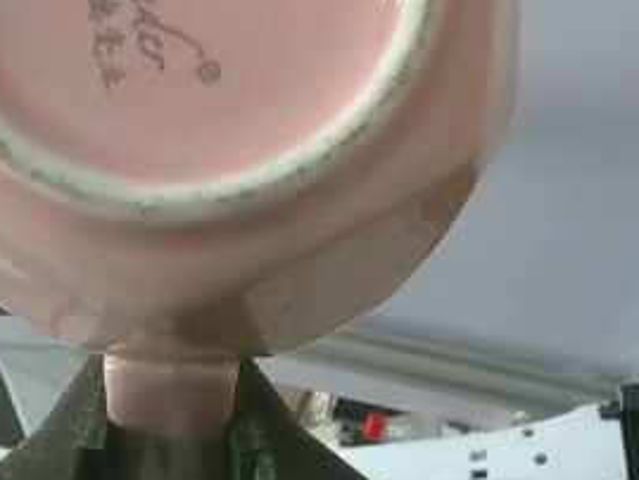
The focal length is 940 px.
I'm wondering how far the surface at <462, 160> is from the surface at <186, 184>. 0.032 meters.
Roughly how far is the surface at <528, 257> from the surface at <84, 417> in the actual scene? 0.688 meters.
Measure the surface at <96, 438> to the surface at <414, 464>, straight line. 0.394 meters.
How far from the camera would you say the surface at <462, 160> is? 0.107 meters.
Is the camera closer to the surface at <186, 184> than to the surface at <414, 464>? Yes.
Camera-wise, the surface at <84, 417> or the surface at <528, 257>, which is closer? The surface at <84, 417>.
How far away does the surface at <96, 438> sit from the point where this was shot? 0.103 meters.
